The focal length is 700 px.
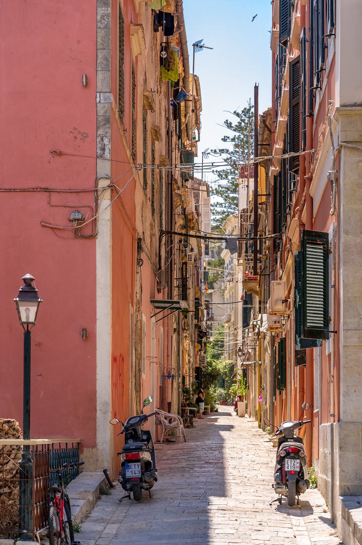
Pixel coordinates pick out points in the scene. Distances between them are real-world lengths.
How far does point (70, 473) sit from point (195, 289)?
33763 millimetres

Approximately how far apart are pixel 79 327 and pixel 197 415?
2727cm

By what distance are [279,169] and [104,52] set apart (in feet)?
32.8

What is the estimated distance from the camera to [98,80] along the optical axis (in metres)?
10.9

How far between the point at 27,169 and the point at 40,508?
5743 mm

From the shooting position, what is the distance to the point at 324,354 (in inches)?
370

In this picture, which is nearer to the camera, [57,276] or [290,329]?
[57,276]

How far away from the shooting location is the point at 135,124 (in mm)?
14719

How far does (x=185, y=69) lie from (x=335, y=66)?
22.2 meters

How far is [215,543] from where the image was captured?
23.1 feet

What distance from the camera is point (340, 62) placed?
25.7 ft

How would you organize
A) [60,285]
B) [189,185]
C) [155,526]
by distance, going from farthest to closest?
1. [189,185]
2. [60,285]
3. [155,526]

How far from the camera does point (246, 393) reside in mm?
45312

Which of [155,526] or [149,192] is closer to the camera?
[155,526]

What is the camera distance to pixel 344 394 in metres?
7.41

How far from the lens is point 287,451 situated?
9.25 m

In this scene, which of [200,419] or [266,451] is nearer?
[266,451]

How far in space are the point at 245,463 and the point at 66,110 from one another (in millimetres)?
7572

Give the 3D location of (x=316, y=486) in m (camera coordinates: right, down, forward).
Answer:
(2.02, 3.19, 10.36)

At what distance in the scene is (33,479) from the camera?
659 centimetres

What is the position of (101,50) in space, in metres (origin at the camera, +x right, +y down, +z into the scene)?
(-1.24, -3.48, 10.91)

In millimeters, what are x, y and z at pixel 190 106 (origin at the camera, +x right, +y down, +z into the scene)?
(435, -7712, 32344)

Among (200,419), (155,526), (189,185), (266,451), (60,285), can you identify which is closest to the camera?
(155,526)
